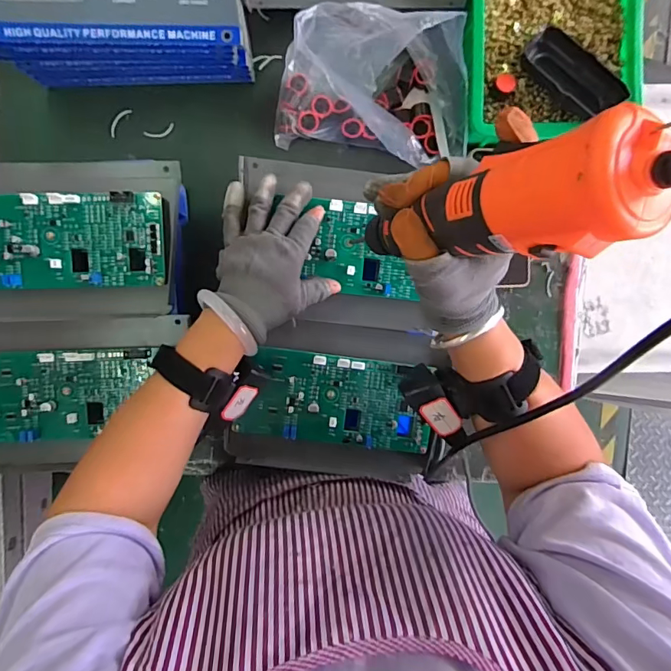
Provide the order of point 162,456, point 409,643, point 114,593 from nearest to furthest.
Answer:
point 409,643 → point 114,593 → point 162,456

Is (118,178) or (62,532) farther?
(118,178)

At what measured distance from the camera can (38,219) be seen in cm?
43.5

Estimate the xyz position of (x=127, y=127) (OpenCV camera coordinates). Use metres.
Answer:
(-0.237, -0.237, 0.528)

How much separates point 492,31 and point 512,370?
371mm

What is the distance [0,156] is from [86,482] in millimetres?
417

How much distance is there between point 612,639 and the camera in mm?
233

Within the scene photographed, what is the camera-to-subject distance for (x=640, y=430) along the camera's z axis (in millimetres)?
1404

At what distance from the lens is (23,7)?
407 millimetres

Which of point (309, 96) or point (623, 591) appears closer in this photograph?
point (623, 591)

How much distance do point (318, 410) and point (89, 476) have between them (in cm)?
20.2

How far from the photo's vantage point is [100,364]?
1.465 ft

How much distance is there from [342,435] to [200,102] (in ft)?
1.327

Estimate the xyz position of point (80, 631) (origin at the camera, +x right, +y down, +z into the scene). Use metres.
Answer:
(-0.140, 0.162, 0.254)

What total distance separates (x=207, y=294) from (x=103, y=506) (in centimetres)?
17.4

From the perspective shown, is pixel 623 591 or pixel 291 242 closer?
pixel 623 591

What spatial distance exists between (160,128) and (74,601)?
0.475 metres

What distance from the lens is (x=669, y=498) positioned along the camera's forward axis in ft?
4.742

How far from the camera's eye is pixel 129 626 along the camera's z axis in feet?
0.883

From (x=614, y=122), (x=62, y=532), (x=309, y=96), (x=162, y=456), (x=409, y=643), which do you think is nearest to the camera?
(x=614, y=122)

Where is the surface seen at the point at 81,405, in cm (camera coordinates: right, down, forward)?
(-24.7, 6.8, 45.1)

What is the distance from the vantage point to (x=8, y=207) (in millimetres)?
432

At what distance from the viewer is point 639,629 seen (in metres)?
0.232
